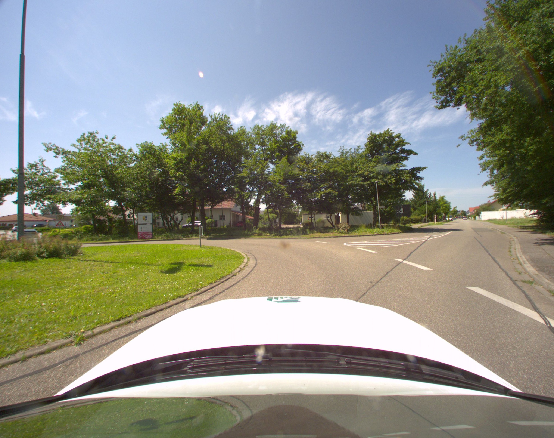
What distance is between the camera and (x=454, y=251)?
901 centimetres

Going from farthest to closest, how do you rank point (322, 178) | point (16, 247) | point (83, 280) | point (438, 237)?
point (322, 178)
point (438, 237)
point (16, 247)
point (83, 280)

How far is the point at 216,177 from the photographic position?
2959 centimetres

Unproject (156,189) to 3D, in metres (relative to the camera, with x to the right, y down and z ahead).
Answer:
(-14.08, -3.16, 23.49)

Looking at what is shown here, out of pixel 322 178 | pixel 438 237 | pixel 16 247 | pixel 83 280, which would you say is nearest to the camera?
pixel 83 280

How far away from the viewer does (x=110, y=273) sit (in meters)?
5.45

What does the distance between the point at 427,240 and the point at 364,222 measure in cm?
2455

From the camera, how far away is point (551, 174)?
1348 centimetres

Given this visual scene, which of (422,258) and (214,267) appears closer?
(214,267)

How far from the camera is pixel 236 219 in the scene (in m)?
47.1

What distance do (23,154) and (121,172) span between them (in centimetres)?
2090

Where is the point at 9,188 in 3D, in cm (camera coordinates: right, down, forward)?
(-2670, -288, 2041)

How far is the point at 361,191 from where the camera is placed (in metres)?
23.7

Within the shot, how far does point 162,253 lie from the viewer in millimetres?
8245

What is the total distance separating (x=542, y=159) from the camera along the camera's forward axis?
42.5 ft

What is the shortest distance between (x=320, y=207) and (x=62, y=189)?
29702mm

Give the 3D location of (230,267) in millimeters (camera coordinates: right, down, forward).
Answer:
(-1490, 1445, 6173)

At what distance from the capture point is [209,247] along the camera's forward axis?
11.0m

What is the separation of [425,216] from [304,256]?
5031 cm

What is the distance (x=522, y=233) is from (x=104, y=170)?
3762 centimetres

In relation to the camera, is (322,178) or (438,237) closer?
(438,237)

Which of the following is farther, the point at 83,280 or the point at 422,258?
the point at 422,258

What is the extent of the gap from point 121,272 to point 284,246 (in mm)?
7516
